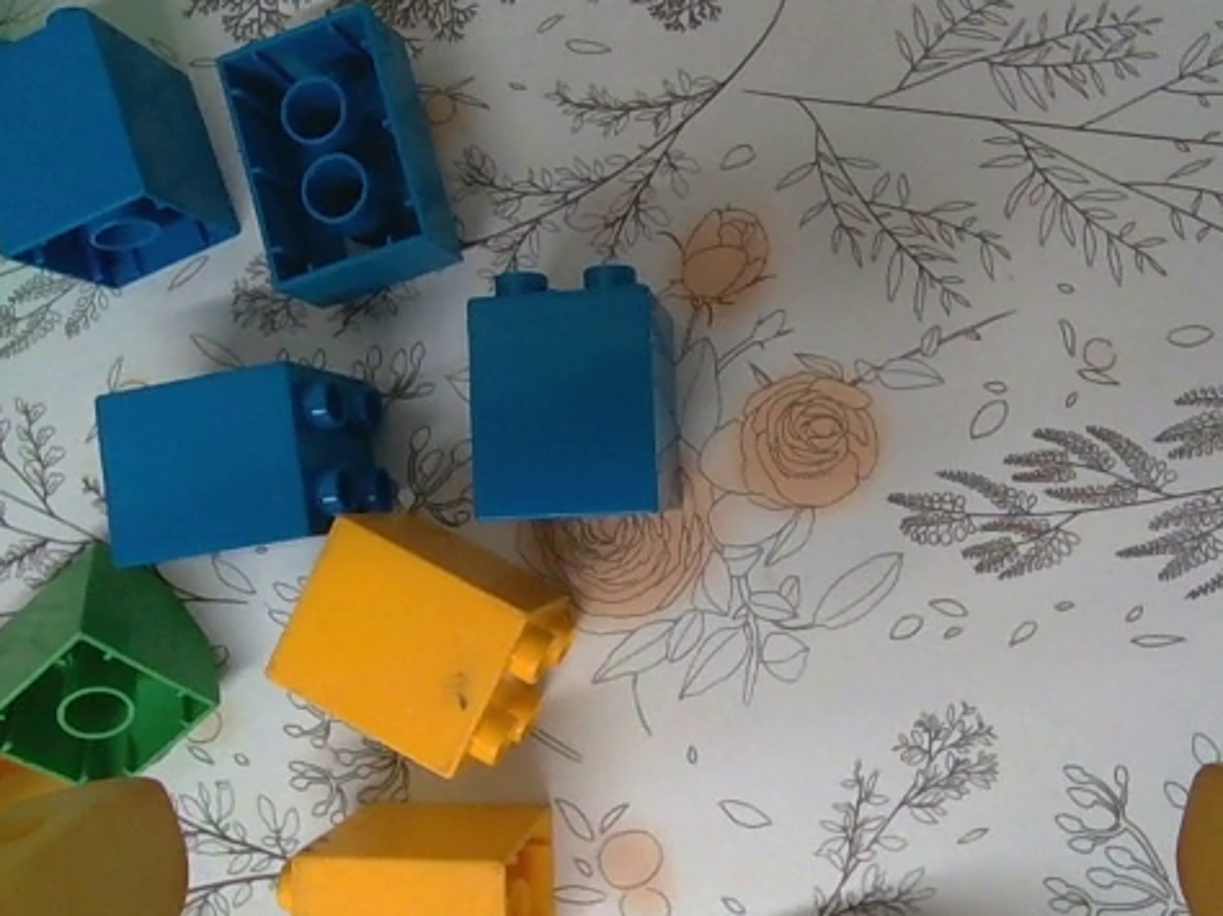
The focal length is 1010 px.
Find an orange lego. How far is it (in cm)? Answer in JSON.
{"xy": [419, 906], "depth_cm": 16.9}
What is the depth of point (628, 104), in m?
0.203
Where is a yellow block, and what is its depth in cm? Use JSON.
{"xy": [419, 636], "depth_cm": 17.1}
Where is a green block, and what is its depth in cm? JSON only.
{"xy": [99, 674], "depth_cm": 19.1}
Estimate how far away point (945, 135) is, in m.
0.194
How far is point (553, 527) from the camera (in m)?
0.201
